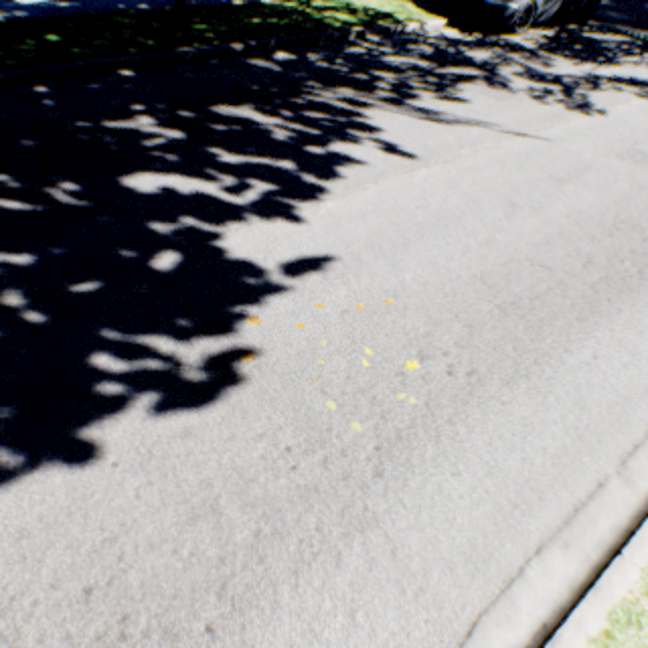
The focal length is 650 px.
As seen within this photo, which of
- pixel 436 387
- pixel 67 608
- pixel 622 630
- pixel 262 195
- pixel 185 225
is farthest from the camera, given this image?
pixel 262 195

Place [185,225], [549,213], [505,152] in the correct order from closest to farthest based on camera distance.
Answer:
[185,225]
[549,213]
[505,152]

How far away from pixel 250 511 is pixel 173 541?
1.70 feet

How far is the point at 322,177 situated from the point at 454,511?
4706mm

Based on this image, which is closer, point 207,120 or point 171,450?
point 171,450

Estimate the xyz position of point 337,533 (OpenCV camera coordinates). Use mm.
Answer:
(75, 1330, 4072)

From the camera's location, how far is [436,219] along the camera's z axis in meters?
7.52

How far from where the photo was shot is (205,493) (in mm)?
4117

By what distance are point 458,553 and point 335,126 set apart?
6.58 meters

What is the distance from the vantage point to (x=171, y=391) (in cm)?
473

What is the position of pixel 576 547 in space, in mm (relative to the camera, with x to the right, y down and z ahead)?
(1660, 1489, 4336)

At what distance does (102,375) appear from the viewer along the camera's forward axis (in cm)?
473

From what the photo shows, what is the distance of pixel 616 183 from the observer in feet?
30.3

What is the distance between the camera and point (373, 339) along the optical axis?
5637mm

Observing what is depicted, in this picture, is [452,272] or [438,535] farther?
[452,272]

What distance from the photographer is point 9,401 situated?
4.38 m

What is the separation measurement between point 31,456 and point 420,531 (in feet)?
8.40

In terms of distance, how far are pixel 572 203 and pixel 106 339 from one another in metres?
6.18

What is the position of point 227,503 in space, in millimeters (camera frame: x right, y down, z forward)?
(-623, 1150, 4088)

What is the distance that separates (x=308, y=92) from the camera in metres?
10.0

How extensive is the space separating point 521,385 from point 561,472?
0.90 meters

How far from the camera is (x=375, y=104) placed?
1008cm

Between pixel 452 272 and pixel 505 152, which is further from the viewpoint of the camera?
pixel 505 152
